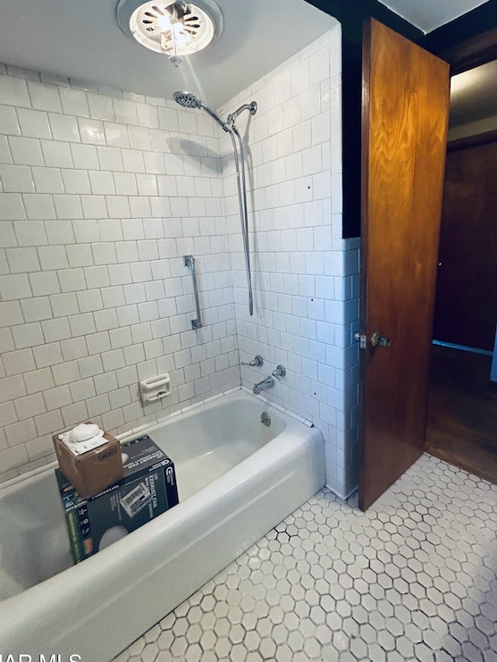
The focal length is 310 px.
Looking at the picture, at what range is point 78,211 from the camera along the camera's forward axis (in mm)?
1494

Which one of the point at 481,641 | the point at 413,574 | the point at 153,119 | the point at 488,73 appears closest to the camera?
the point at 481,641

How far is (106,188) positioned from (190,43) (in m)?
0.74

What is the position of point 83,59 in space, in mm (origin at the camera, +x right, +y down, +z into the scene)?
(-691, -1145, 1261)

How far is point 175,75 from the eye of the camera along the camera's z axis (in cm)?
141

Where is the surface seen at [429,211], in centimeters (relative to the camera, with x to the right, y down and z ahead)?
(90, -60, 148)

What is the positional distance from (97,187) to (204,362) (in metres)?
1.16

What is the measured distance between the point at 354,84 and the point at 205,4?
65 centimetres

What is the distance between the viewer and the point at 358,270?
1456mm

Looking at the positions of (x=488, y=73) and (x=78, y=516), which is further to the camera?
(x=488, y=73)

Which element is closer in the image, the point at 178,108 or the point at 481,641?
the point at 481,641

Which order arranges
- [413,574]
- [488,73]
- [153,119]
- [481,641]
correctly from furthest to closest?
[488,73]
[153,119]
[413,574]
[481,641]

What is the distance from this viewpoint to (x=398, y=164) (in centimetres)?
124

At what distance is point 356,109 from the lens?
1278mm

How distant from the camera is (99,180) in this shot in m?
1.52

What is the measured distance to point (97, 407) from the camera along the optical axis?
1706 mm

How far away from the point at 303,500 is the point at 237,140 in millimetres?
2058

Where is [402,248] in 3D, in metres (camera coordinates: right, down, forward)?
(0.71, -0.38, 1.38)

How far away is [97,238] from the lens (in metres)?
1.57

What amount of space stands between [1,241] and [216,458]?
1.65m

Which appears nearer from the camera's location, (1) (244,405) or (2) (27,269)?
(2) (27,269)

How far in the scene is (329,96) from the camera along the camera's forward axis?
49.0 inches

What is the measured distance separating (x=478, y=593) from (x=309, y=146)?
1952 millimetres
